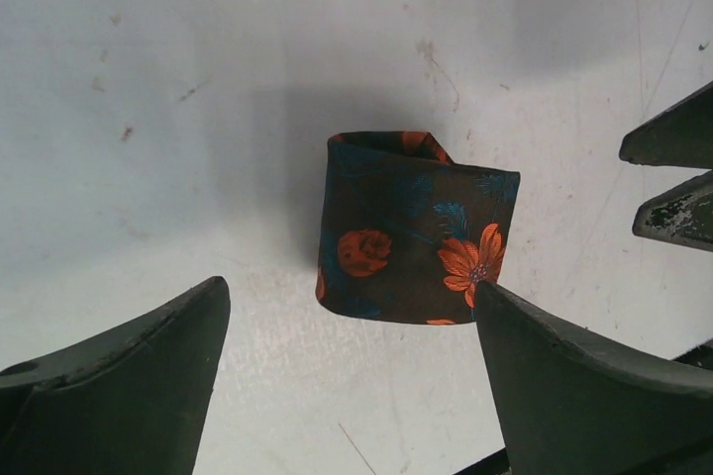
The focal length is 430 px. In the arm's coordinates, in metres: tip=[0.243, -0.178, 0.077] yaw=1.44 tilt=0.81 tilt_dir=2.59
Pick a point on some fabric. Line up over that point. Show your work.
Fabric: pixel (418, 208)
Going straight down, the gripper lands at: (315, 267)
Error right in the image ~ 0.035 m
Error up in the image ~ 0.026 m
Image right, in the arm's axes = (cos(yaw), sin(yaw)) = (cos(1.44), sin(1.44)) = (0.130, 0.991)
Image up, in the arm's axes = (-sin(yaw), cos(yaw)) = (-0.991, 0.130)
Move = error right * image right + error up * image up = 0.035 * (0.130, 0.991) + 0.026 * (-0.991, 0.130) = (-0.021, 0.038) m
Target = tip + move = (0.243, -0.178) + (-0.021, 0.038) = (0.222, -0.140) m
Length of the move = sqrt((-0.021)**2 + 0.038**2) = 0.043 m
Lined up to begin with (within 0.02 m)? 0.043 >= 0.02, so no
